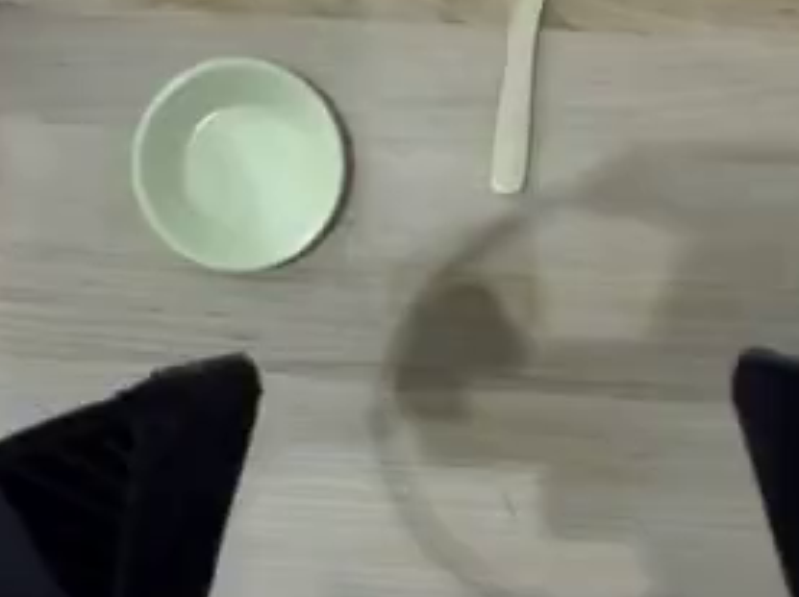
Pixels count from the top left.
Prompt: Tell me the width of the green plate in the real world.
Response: About 3.2 inches.

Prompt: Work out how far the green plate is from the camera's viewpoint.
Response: About 15.7 inches.

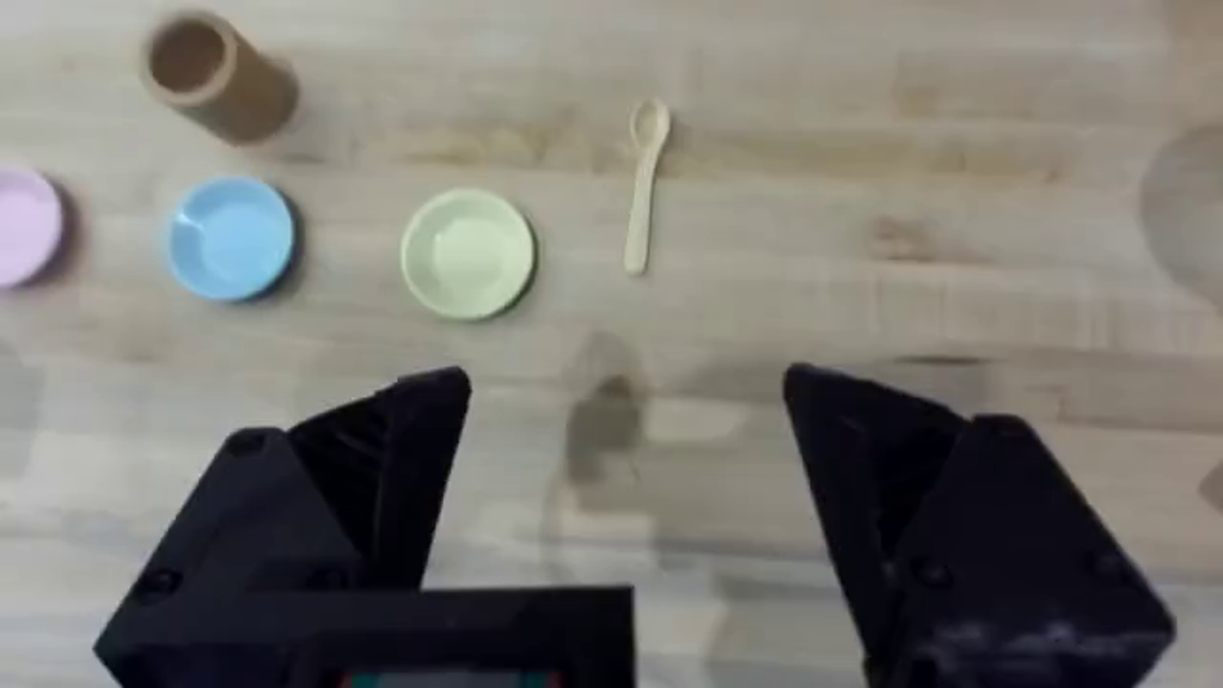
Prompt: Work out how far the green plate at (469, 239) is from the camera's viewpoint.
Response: About 16.7 inches.

